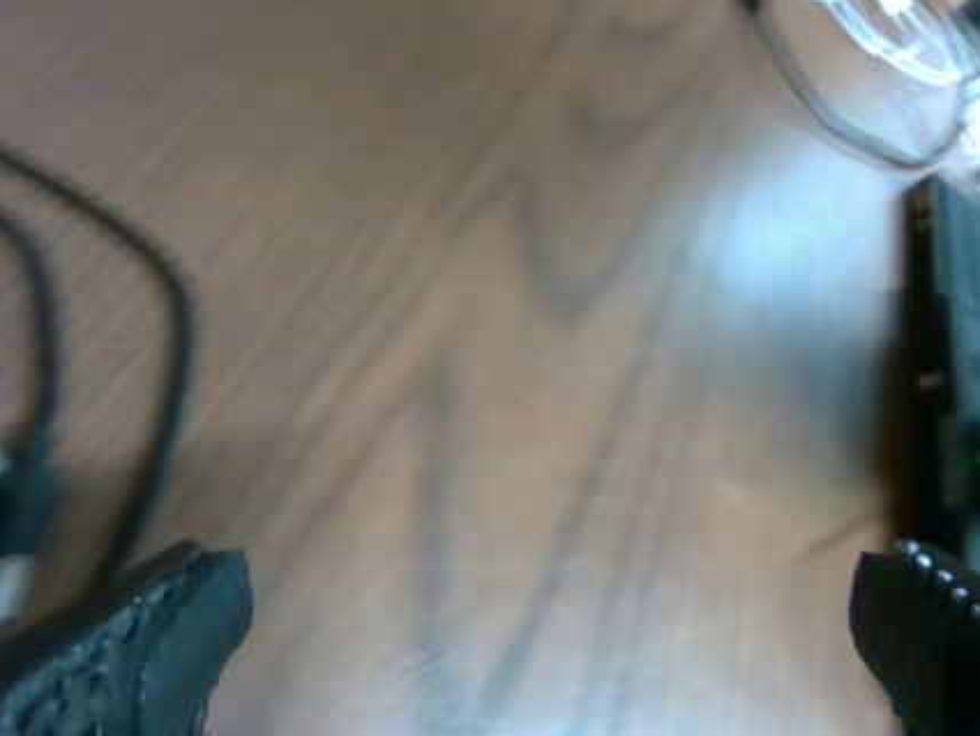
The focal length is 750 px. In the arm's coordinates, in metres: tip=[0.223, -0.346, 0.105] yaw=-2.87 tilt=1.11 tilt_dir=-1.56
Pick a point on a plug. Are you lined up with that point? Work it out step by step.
Plug: pixel (21, 501)
Spot straight below the gripper: (327, 693)
Error right in the image ≈ -0.075 m
Error up in the image ≈ 0.031 m
Image right, in the arm's axes = (cos(yaw), sin(yaw)) = (cos(-2.87), sin(-2.87)) = (-0.963, -0.268)
Image up, in the arm's axes = (-sin(yaw), cos(yaw)) = (0.268, -0.963)
Move = error right · image right + error up · image up = -0.075 · (-0.963, -0.268) + 0.031 · (0.268, -0.963) = (0.081, -0.010) m
New position = tip + move = (0.223, -0.346) + (0.081, -0.010) = (0.304, -0.356) m
Distance to move = √(0.081² + (-0.010)²) = 0.082 m
Lined up (within 0.02 m)? 0.082 ≥ 0.02, so no
